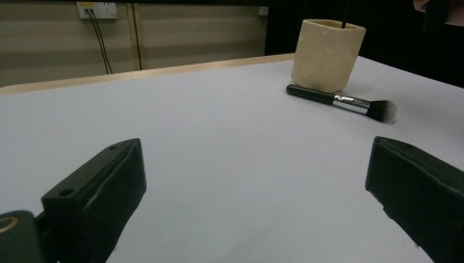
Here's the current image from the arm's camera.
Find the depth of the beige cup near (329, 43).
roughly 35.9 centimetres
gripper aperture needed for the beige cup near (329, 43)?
roughly 9.6 centimetres
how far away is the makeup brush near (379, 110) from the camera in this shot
roughly 34.5 centimetres
